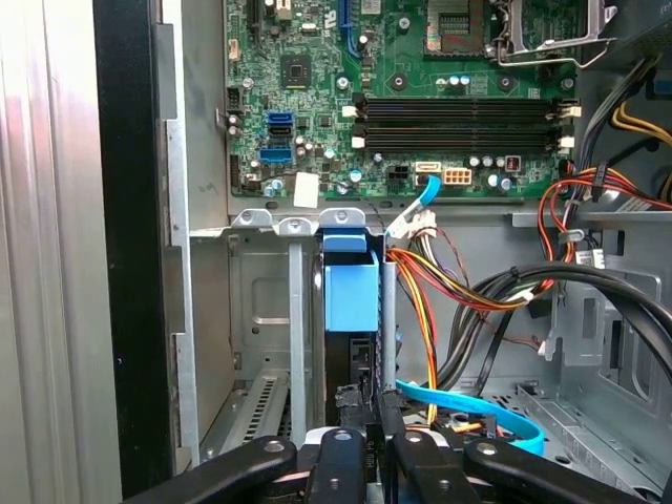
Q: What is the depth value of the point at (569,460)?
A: 0.233 m
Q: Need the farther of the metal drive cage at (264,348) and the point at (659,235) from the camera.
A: the metal drive cage at (264,348)
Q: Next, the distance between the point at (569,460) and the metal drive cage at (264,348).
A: 0.214 m
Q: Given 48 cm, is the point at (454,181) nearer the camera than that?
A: yes
